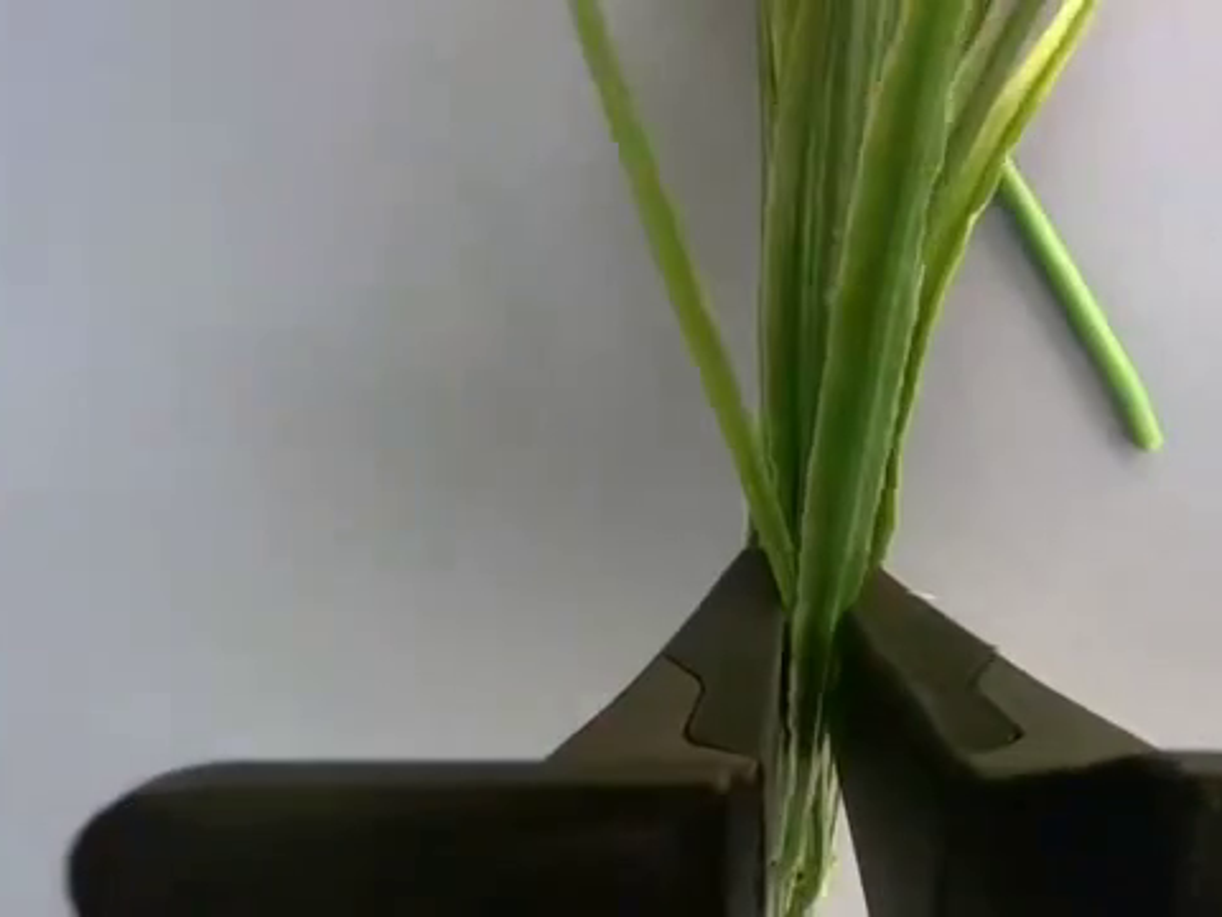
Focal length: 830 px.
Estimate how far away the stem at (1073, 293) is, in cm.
14.0
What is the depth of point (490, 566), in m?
0.143
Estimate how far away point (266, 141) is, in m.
0.128
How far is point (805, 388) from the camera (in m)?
0.102
